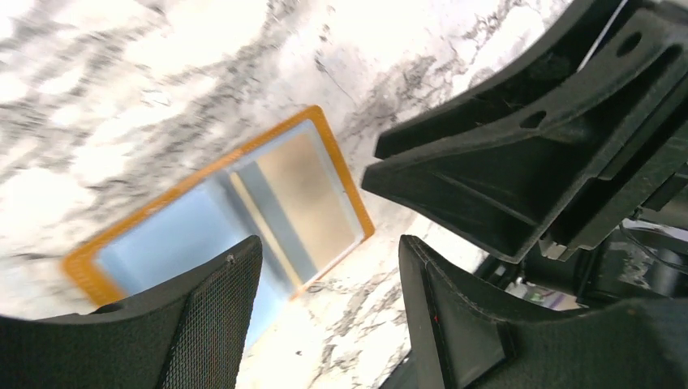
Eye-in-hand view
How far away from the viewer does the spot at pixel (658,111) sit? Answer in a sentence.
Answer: Looking through the camera, the spot at pixel (658,111) is about 4.2 inches away.
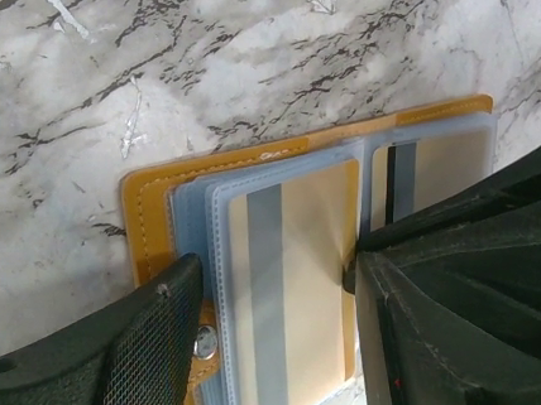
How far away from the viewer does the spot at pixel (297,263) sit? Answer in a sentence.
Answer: Looking through the camera, the spot at pixel (297,263) is about 6.7 inches away.
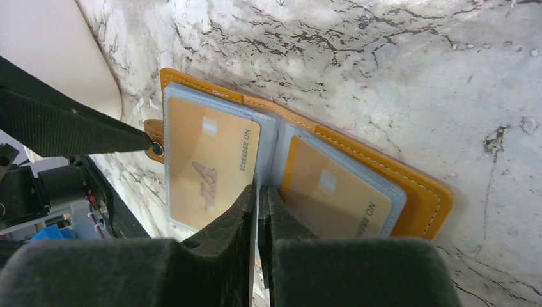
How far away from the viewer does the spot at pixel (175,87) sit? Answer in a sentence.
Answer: Looking through the camera, the spot at pixel (175,87) is about 5.8 inches away.
